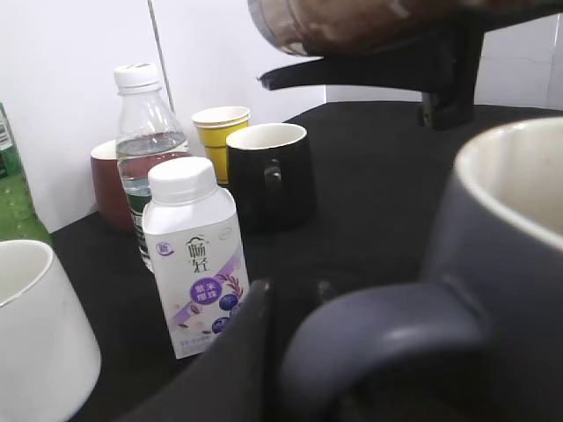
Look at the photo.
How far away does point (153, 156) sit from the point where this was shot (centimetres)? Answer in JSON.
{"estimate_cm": 32.7}

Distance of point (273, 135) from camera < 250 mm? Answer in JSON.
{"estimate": false}

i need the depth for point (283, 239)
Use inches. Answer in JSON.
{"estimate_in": 15.4}

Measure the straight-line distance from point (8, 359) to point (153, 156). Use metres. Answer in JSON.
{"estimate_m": 0.162}

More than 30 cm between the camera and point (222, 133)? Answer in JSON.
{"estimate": true}

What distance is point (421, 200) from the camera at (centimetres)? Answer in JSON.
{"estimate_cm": 43.1}

